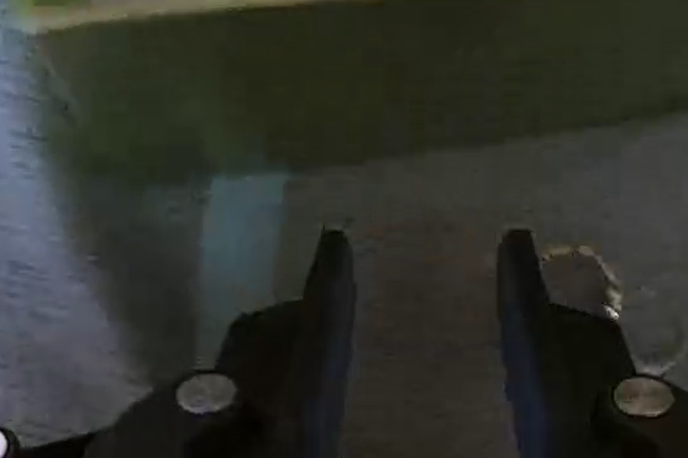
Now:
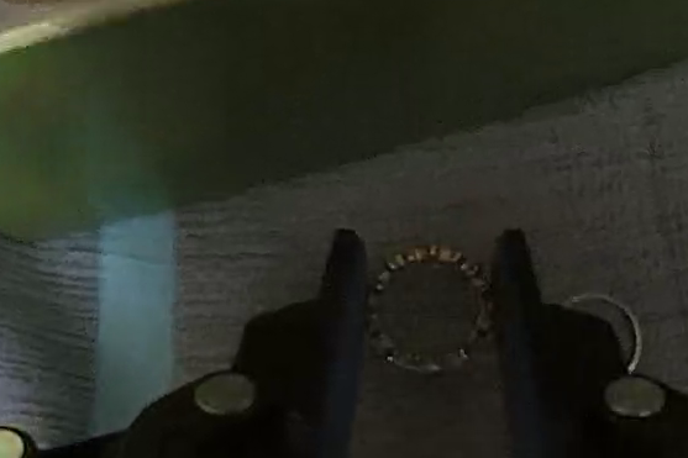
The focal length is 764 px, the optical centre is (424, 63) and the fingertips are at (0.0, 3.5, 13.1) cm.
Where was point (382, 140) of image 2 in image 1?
[494, 135]
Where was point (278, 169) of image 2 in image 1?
[393, 149]
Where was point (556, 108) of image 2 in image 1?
[630, 128]
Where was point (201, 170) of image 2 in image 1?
[326, 141]
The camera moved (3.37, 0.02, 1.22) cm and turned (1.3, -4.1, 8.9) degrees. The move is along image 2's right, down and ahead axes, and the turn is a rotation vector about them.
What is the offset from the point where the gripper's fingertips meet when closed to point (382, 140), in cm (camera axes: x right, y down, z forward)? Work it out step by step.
Same point in image 1: (494, 135)
Lens distortion: small
Without the rotation = (494, 135) rotated by (-1.3, 4.1, -8.9) degrees = (561, 137)
Disparity in x = 561 - 382 = 179 px
Pixels from centre = 561 - 424 = 137 px
Depth = (focal length × move right - pixels from centre × move ahead) / disparity = (764 × 3.37 - 137 × 1.22) / 179 = (2574.68 - 167.14) / 179 = 2407.54 / 179 = 13.4 cm
Right of the camera = (x - centre x) × depth / focal length = (382 - 424) × 13.4 / 764 = -0.7 cm
Down from the camera = (y - centre y) × depth / focal length = (140 - 63) × 13.4 / 764 = 1.4 cm
From the fingertips = (right, down, depth) - fingertips = (-0.7, 1.4, 13.4) - (0.0, 3.5, 13.1) = (-0.7, -2.1, 0.3) cm
Between the fingers? no
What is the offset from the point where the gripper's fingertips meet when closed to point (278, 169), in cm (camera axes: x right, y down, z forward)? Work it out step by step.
Same point in image 1: (393, 149)
Lens distortion: small
Without the rotation = (393, 149) rotated by (-1.3, 4.1, -8.9) degrees = (463, 166)
Disparity in x = 463 - 278 = 185 px
Pixels from centre = 463 - 424 = 39 px
Depth = (focal length × move right - pixels from centre × move ahead) / disparity = (764 × 3.37 - 39 × 1.22) / 185 = (2574.68 - 47.58) / 185 = 2527.1 / 185 = 13.7 cm
Right of the camera = (x - centre x) × depth / focal length = (278 - 424) × 13.7 / 764 = -2.6 cm
Down from the camera = (y - centre y) × depth / focal length = (169 - 63) × 13.7 / 764 = 1.9 cm
From the fingertips = (right, down, depth) - fingertips = (-2.6, 1.9, 13.7) - (0.0, 3.5, 13.1) = (-2.6, -1.6, 0.6) cm
Between the fingers? maybe
